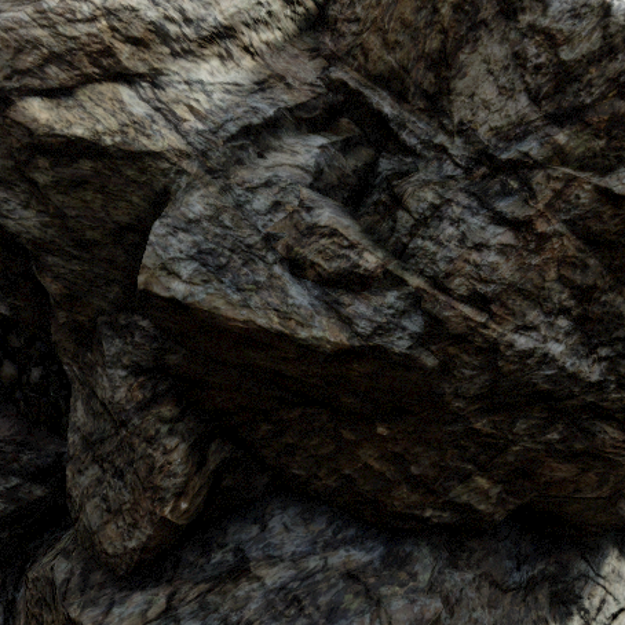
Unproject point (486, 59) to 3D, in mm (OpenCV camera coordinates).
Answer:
(931, -1328, 2330)

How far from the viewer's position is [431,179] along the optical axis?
2.41 meters

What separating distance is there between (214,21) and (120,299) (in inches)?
65.3

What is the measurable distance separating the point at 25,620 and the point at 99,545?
1.12m

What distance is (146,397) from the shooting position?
114 inches

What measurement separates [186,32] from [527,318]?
2356 millimetres

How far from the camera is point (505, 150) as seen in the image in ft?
7.58

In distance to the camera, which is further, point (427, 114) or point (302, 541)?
point (302, 541)

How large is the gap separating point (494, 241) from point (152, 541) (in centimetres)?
272

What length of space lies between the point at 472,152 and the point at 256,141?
1174 mm

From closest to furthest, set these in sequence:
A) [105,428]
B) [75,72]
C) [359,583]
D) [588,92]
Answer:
1. [588,92]
2. [75,72]
3. [359,583]
4. [105,428]

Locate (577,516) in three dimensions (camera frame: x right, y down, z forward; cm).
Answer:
(207, 159, 313)

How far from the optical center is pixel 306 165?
2.45 metres

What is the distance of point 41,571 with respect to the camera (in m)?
3.17

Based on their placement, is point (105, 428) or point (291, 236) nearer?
point (291, 236)

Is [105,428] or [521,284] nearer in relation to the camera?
[521,284]

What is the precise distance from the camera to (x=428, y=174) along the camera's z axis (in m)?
2.45

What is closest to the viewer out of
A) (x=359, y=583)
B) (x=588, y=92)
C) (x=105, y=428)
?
(x=588, y=92)

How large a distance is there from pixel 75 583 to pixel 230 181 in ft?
8.79

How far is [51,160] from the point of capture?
96.5 inches

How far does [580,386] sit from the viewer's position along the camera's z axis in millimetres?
2350

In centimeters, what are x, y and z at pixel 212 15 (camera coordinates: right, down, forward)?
(-52, -159, 257)

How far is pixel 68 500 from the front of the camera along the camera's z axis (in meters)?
3.40
